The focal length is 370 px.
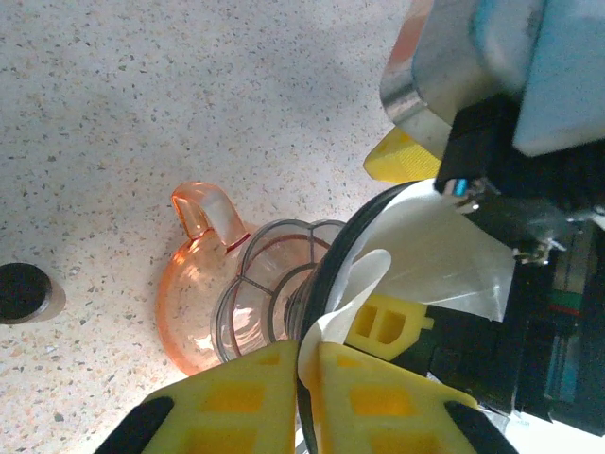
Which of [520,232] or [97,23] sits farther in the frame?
[97,23]

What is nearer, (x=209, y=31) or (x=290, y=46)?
(x=209, y=31)

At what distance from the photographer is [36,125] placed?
0.198 metres

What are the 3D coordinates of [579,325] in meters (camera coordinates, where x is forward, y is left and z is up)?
(0.091, -0.069, -0.025)

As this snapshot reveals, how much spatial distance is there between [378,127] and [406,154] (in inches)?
8.18

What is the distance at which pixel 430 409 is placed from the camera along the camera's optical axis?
0.060 metres

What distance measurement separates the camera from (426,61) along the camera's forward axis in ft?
0.198

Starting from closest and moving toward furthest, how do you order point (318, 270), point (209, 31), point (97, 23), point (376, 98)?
point (318, 270) → point (97, 23) → point (209, 31) → point (376, 98)

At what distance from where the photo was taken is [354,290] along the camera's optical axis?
10.3 cm

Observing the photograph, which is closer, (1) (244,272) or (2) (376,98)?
(1) (244,272)

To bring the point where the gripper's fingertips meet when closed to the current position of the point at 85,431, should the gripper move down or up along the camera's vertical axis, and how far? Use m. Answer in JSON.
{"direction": "down", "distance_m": 0.076}

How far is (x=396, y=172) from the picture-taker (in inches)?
6.68

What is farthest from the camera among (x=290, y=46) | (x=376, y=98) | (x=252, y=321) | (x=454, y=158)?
(x=376, y=98)

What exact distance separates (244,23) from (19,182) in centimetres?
18.9

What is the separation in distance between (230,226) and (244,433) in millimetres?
124

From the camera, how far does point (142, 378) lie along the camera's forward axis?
0.214 metres

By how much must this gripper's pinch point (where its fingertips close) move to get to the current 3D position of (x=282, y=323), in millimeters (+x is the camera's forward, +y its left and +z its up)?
(64, 10, -7)

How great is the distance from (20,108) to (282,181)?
6.46 inches

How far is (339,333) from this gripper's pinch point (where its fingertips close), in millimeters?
12

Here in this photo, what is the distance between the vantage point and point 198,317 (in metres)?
0.232

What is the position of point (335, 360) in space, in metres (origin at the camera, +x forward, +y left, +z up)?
(0.078, -0.007, -0.028)

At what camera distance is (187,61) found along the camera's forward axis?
250 millimetres

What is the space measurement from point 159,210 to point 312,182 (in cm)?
12.3

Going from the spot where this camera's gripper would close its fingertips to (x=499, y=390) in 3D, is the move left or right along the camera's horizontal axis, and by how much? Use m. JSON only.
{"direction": "right", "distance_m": 0.050}

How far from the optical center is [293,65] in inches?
11.82

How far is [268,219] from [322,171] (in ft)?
0.220

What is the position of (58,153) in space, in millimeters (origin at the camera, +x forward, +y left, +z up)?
(202, 136, 40)
